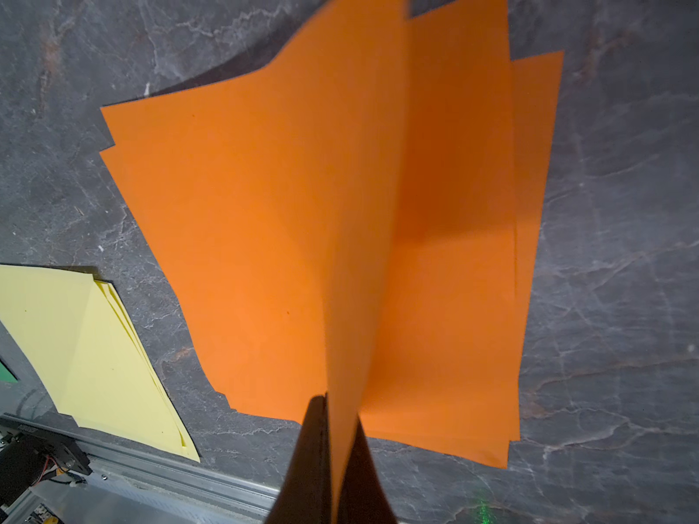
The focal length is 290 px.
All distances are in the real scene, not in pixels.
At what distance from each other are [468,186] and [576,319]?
7.0 centimetres

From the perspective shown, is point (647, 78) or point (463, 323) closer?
point (647, 78)

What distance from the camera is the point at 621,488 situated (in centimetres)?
16.6

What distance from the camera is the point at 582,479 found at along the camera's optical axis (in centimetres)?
17.0

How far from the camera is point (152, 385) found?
0.246 m

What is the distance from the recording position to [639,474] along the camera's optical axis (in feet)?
0.522

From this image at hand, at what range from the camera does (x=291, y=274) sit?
0.501 feet

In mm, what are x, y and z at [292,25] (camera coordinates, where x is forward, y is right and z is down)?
(102, -21, -79)

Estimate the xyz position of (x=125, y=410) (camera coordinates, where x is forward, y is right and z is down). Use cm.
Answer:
(28.4, -23.0, 14.1)

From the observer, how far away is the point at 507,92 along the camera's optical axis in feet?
0.323

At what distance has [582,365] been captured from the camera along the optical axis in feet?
0.454

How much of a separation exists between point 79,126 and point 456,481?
29.6 centimetres

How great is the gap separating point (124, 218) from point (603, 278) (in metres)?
0.237

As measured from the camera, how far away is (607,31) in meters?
0.087

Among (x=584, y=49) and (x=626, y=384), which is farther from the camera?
(x=626, y=384)

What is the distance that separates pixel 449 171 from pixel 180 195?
0.131 metres

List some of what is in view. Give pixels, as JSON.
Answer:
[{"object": "orange sheet", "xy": [352, 272]}]

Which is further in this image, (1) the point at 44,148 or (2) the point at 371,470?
(1) the point at 44,148
